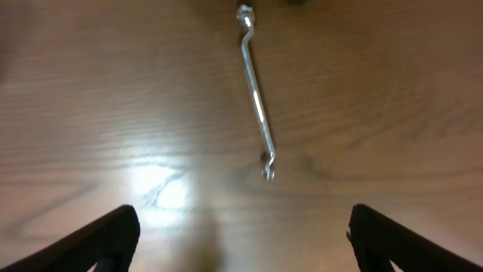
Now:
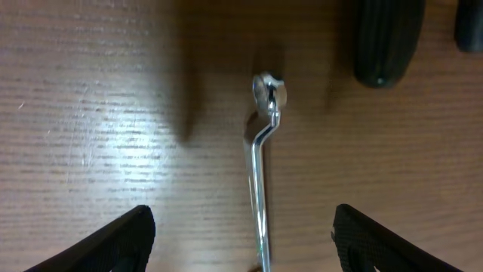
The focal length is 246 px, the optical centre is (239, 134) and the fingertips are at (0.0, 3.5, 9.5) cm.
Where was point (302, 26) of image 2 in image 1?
out of view
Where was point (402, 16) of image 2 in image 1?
out of view
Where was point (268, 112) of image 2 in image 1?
[246, 25]
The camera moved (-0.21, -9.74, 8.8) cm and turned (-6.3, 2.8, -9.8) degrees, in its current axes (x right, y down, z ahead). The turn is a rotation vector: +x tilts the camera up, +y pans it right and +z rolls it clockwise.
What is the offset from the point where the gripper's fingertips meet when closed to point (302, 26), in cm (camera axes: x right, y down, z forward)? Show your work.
Same point in image 1: out of view, so can't triangulate
Depth ≈ 10.3 cm
Right of the camera = (x − centre x) × depth / focal length = (302 − 239) × 10.3 / 246 = 2.6 cm
Down from the camera = (y − centre y) × depth / focal length = (26 − 134) × 10.3 / 246 = -4.5 cm
Offset = (right, down, depth) − fingertips = (2.6, -4.5, 10.3) − (0.0, 3.5, 9.5) = (2.6, -8.0, 0.8) cm
Between the fingers? no
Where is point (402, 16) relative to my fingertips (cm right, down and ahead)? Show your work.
Same point in image 1: out of view, so can't triangulate
Depth ≈ 8.8 cm
Right of the camera = (x − centre x) × depth / focal length = (402 − 239) × 8.8 / 246 = 5.8 cm
Down from the camera = (y − centre y) × depth / focal length = (16 − 134) × 8.8 / 246 = -4.2 cm
Offset = (right, down, depth) − fingertips = (5.8, -4.2, 8.8) − (0.0, 3.5, 9.5) = (5.8, -7.7, -0.7) cm
Between the fingers? no
